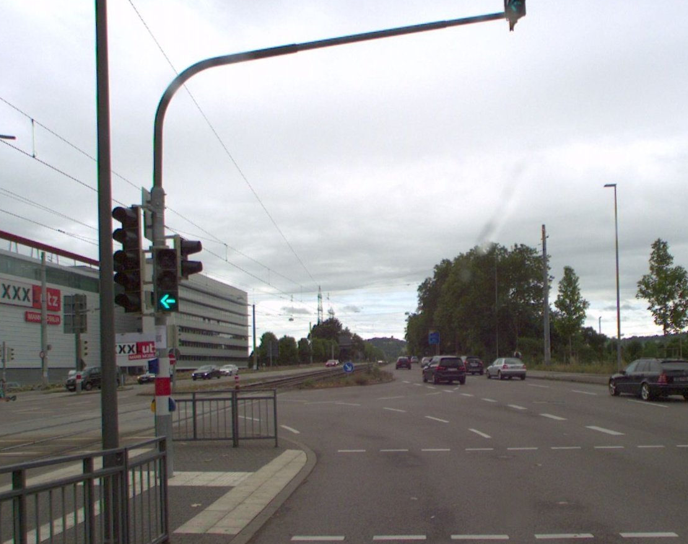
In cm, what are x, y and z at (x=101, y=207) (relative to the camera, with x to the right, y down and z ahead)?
(-181, -45, 485)

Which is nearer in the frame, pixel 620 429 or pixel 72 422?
pixel 620 429

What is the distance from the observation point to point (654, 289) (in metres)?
34.1

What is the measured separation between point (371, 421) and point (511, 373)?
24.1m

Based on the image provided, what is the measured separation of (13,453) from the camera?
10.9 m

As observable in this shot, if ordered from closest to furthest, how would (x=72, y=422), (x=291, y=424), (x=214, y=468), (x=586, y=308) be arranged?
(x=214, y=468)
(x=291, y=424)
(x=72, y=422)
(x=586, y=308)

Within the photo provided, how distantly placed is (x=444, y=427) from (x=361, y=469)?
505 centimetres

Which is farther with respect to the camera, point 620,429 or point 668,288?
point 668,288

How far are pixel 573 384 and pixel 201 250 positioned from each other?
26.6m

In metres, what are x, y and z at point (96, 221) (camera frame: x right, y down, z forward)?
(-1.83, -0.35, 4.78)

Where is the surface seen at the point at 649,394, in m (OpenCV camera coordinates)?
(10.22, 4.01, 18.86)

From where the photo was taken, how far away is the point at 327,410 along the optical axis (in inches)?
710

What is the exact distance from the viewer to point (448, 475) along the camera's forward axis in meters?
7.64

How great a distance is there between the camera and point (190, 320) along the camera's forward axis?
831 centimetres

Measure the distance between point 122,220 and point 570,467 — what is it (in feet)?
22.4

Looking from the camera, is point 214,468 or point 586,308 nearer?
point 214,468

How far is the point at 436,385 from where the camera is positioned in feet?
102

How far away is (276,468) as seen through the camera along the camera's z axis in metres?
8.45

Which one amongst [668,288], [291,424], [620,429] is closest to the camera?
[620,429]

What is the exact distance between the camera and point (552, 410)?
16320mm

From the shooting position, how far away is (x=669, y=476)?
7042 millimetres

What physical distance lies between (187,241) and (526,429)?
7.92 metres

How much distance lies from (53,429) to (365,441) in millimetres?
8438
